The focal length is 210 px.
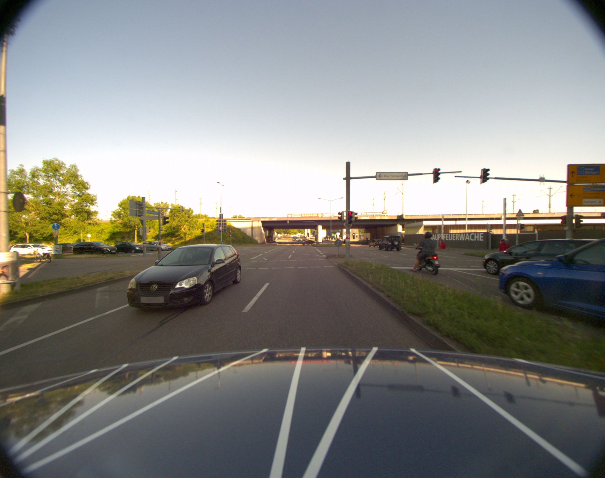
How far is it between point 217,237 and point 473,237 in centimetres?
4787

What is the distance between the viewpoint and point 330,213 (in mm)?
54014

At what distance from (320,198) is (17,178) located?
39.8m

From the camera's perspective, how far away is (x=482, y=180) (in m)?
13.2

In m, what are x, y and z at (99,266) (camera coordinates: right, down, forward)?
(-13.21, 1.60, 13.71)

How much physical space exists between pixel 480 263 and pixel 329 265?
34.5 ft

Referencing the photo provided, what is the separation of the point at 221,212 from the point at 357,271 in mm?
29049

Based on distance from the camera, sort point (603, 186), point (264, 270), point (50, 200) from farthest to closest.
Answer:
point (50, 200), point (603, 186), point (264, 270)

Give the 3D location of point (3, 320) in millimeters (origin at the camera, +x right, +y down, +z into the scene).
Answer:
(-6864, 1801, 4853)

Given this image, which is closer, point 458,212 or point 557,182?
point 557,182

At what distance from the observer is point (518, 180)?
1328 centimetres

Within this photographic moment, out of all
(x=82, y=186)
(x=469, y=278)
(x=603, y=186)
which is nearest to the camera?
(x=469, y=278)

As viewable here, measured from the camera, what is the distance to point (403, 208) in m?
51.5

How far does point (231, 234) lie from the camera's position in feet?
142

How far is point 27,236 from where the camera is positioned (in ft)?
152

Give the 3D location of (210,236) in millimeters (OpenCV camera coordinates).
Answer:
(-21852, -1145, 49818)

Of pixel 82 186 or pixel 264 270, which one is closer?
pixel 264 270

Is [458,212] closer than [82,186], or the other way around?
[82,186]

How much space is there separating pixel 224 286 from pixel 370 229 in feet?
237

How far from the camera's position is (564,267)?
359cm

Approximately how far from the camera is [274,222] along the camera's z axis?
58.0 metres

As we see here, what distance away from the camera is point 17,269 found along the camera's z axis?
247 inches

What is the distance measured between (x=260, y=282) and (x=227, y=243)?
41.7 meters
